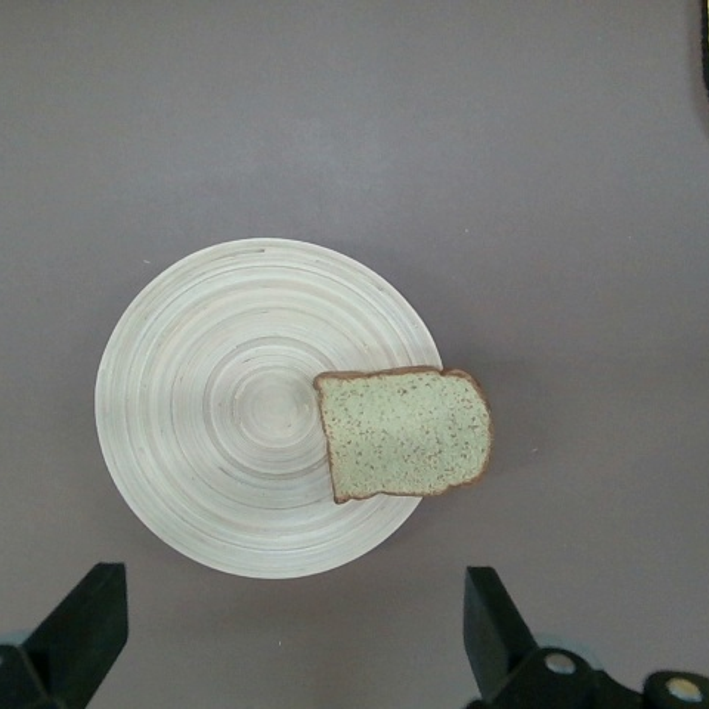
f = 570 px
The lateral offset of the bread located at (409, 432) from the gripper fingertips is 7.3 cm right.
